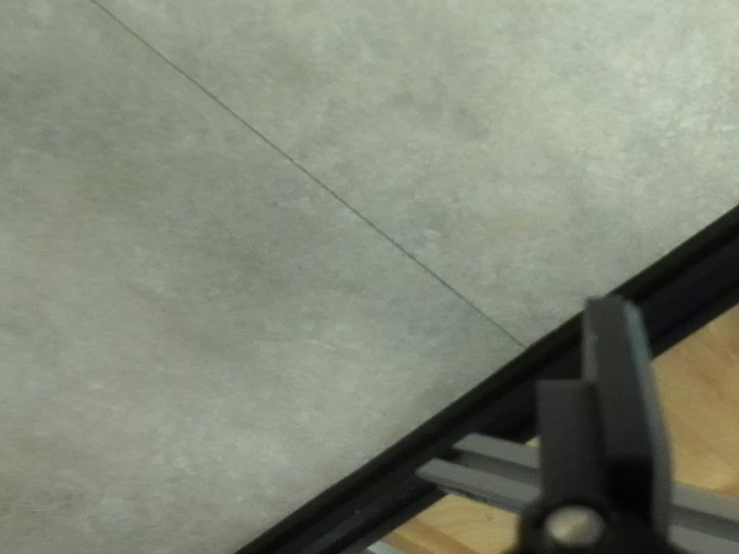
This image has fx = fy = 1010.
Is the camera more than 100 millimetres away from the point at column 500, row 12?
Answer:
Yes.
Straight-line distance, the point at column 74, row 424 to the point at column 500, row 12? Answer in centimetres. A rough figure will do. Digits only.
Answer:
19
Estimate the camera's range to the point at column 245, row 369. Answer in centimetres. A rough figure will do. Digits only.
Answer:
34
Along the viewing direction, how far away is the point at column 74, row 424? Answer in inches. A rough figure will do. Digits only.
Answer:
14
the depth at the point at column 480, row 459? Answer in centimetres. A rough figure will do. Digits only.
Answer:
33
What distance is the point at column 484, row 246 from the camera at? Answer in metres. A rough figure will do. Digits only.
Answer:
0.31
